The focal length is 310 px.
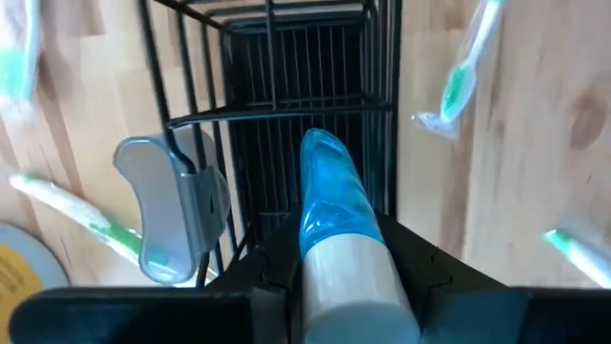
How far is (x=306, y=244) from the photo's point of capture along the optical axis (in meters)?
0.076

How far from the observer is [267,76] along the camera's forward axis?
18.4 cm

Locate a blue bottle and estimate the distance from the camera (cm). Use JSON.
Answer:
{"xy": [336, 206], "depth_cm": 8.4}

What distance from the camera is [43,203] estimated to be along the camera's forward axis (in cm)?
22.5

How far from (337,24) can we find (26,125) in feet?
0.716

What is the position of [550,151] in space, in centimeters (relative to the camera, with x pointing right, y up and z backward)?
(14.8, 1.4, -18.6)

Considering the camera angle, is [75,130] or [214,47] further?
[75,130]

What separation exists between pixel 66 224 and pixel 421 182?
0.845 ft

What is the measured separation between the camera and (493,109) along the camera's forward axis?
18.2cm

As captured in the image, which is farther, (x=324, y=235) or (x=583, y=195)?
(x=583, y=195)

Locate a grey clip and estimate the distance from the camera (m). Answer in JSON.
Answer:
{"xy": [172, 206], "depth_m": 0.113}

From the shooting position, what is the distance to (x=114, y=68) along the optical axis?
194 mm

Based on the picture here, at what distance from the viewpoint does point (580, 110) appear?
0.179 meters

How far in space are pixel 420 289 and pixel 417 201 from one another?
0.148 metres

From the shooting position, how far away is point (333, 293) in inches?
2.36

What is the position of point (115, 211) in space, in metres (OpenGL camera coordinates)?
(-0.140, -0.027, -0.223)

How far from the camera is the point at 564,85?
17.6 cm

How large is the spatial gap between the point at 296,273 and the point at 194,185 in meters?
0.057

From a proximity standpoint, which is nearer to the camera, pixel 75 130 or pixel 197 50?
pixel 197 50
